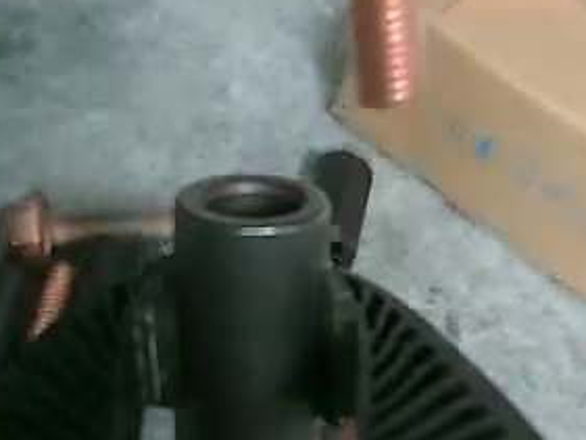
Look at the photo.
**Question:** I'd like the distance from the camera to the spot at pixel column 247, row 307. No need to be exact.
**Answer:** roughly 11 centimetres

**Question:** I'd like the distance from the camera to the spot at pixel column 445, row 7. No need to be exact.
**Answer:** roughly 34 centimetres

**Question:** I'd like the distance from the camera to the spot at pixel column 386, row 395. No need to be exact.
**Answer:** roughly 10 centimetres

